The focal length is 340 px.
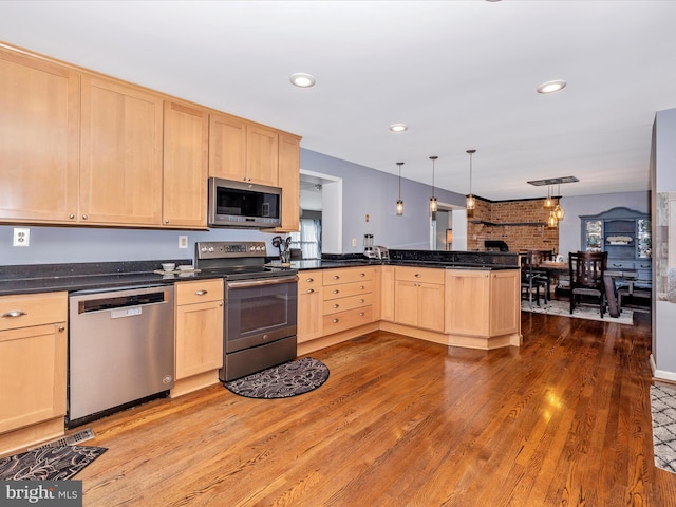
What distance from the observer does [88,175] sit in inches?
91.7

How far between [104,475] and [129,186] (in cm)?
186

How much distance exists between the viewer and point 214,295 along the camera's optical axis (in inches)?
106

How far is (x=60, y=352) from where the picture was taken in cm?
199

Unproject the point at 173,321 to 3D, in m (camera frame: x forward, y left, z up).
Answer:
(2.47, 1.20, -0.50)

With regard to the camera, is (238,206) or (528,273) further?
(528,273)

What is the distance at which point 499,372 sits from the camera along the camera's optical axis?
10.1 feet

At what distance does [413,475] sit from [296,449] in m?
0.66

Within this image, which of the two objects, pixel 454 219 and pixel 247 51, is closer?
pixel 247 51

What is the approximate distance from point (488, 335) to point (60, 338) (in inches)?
146

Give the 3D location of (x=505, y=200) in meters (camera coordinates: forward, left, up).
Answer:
(9.04, -4.49, 1.43)

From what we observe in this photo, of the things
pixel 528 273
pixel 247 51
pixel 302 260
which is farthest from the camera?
pixel 528 273

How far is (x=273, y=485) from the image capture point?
1.65 meters

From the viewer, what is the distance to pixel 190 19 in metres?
1.81

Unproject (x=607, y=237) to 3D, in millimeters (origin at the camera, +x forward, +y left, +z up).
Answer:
(7863, -6299, 382)

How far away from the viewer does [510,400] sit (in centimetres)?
253

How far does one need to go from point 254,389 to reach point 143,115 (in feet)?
7.51

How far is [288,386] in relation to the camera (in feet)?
8.96

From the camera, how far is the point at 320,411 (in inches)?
92.5

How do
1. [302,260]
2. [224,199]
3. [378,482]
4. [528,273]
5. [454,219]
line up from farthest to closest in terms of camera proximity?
[454,219] → [528,273] → [302,260] → [224,199] → [378,482]

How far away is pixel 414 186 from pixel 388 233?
1249 mm

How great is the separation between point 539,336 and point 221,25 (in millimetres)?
4578

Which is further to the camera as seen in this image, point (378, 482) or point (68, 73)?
point (68, 73)
